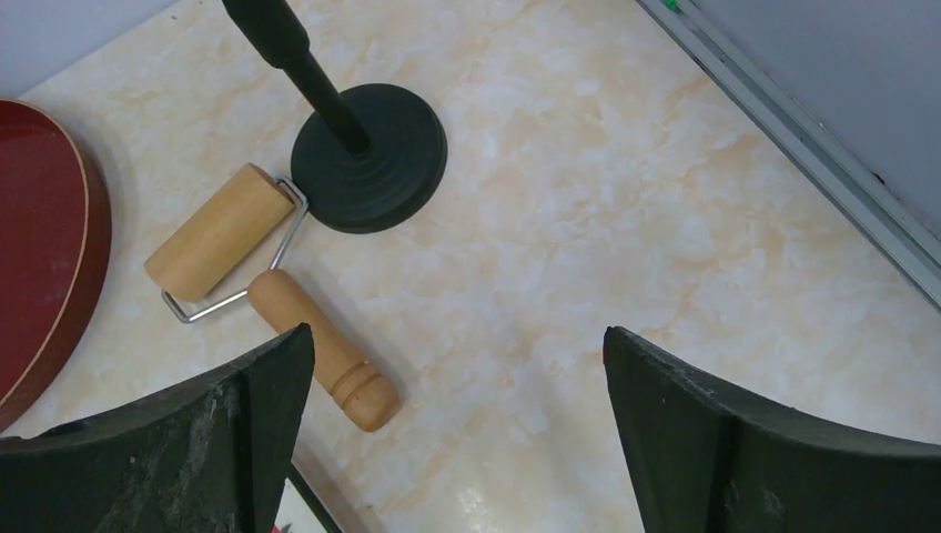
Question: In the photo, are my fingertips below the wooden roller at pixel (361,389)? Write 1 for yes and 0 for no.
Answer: 0.

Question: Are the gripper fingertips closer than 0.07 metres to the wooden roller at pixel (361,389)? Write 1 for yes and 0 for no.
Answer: 0

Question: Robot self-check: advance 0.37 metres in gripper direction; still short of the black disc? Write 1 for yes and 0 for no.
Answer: 0

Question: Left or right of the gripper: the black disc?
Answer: My answer: left.

